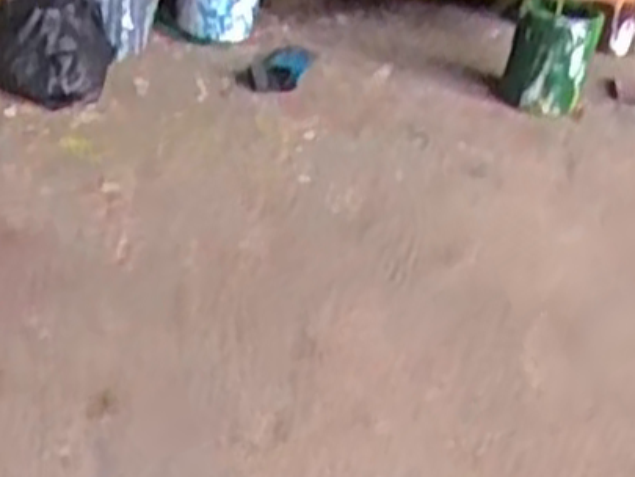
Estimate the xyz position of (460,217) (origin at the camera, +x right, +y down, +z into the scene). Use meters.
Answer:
(0.145, -0.022, 1.203)

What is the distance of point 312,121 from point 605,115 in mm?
394

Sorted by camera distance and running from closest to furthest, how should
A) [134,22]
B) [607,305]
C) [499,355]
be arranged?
[499,355] < [607,305] < [134,22]

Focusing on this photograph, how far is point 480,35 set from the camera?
63.76 inches

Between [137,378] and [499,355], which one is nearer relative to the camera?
[137,378]

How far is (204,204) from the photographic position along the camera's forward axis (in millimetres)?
1149

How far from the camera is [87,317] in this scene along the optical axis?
95.8cm

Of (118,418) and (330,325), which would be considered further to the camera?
(330,325)

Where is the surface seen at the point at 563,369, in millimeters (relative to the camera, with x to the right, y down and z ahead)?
(208, 110, 1016)

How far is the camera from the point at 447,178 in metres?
1.285

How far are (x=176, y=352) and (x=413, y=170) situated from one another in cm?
43.8

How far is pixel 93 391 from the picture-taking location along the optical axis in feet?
2.920

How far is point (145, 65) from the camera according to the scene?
137.7cm

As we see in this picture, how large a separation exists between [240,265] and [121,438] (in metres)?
0.263

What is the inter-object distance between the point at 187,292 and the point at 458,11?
2.716 feet

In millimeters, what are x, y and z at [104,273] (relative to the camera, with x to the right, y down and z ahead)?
(-187, 31, 1012)

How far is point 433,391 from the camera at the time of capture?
3.142ft

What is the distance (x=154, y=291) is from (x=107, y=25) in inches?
17.25

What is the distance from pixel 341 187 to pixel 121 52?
0.339 metres

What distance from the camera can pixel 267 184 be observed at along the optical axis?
1.206 m

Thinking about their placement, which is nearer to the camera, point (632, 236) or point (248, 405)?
point (248, 405)

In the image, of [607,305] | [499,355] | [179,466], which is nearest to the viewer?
[179,466]

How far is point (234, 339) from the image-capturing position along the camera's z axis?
969 millimetres
